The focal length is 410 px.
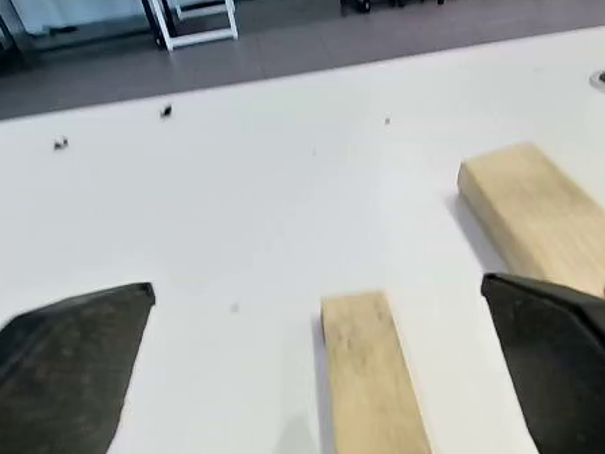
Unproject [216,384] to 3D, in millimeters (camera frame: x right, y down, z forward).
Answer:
(-34, 62, 155)

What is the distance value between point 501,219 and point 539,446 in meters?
0.136

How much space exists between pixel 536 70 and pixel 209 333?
353mm

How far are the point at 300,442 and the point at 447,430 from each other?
1.95 inches

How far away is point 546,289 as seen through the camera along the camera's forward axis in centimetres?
7.8

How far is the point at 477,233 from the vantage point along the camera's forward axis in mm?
213

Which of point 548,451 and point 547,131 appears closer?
point 548,451

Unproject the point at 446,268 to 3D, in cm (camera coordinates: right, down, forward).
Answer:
(6.8, 2.0, 19.5)

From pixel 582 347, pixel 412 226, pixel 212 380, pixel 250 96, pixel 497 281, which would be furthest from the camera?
pixel 250 96

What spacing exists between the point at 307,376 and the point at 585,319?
10.8cm

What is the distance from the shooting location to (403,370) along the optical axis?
133 millimetres

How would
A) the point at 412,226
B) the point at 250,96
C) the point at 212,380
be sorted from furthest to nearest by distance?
the point at 250,96
the point at 412,226
the point at 212,380

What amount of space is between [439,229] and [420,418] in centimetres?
11.8

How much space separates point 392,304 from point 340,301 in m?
0.030

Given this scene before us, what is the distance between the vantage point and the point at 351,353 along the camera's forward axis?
14.1 cm

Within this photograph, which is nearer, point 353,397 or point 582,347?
point 582,347

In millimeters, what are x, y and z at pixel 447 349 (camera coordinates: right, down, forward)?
(57, 48, 157)

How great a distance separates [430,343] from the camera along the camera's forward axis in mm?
160

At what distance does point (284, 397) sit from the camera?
0.148 m

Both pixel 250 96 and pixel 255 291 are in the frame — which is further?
pixel 250 96

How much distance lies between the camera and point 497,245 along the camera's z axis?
0.646 ft

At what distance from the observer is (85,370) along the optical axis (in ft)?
0.220

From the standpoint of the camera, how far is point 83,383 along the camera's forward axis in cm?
6.6
